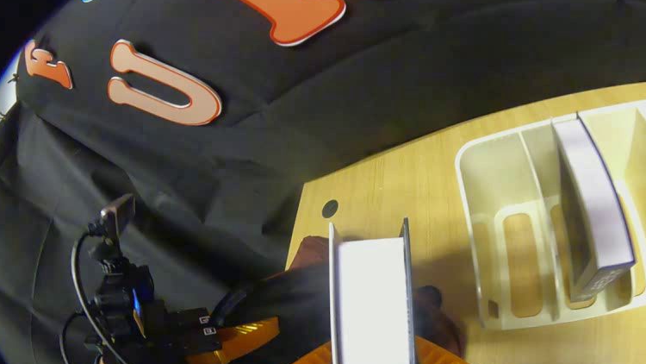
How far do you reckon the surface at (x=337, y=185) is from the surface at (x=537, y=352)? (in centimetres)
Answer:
62.8 cm
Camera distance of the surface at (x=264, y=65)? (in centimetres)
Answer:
40.2 cm
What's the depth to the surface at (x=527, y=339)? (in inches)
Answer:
9.4 in
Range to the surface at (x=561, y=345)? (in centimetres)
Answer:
19.7 cm
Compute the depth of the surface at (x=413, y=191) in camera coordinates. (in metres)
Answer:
0.552 m
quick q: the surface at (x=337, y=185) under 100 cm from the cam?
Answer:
yes
